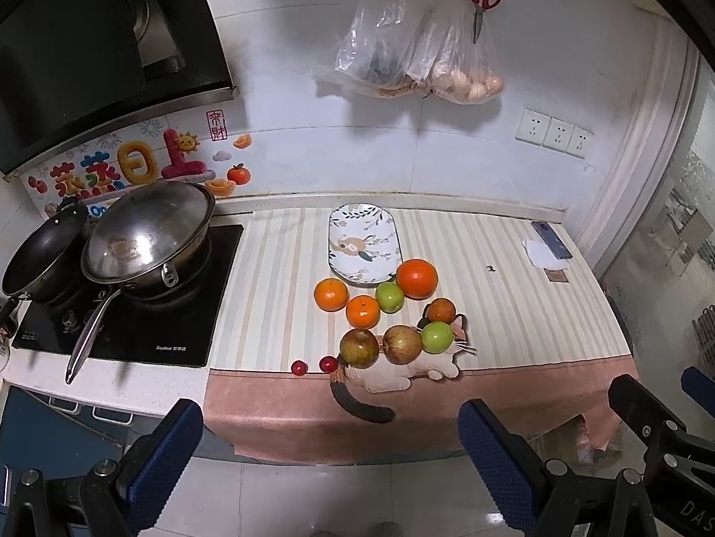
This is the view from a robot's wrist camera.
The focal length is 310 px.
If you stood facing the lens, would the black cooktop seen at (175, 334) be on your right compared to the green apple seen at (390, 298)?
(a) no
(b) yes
b
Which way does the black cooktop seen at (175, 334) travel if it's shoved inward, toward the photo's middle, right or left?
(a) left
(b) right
b
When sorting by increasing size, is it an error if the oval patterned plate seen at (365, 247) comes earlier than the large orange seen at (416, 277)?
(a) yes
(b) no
a
